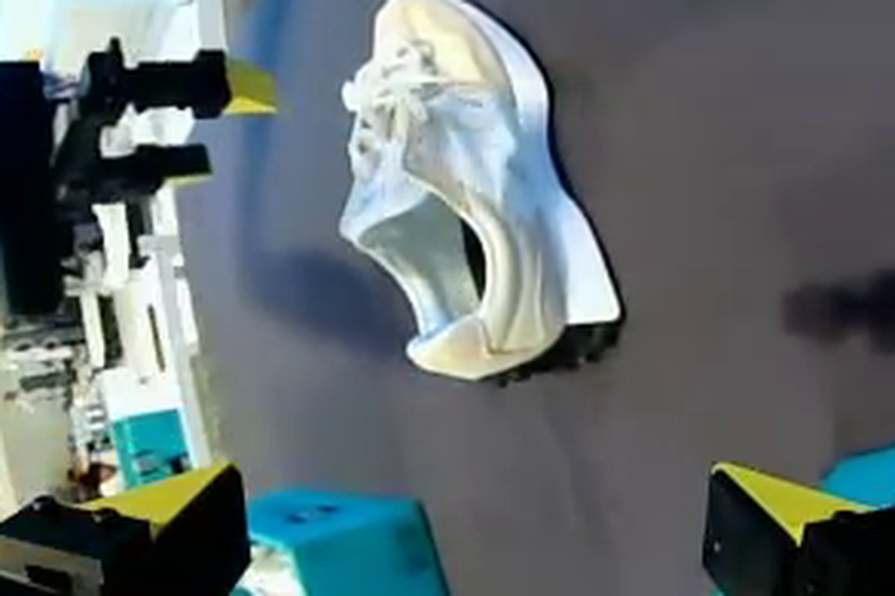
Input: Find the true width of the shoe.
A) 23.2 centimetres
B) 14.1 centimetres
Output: B
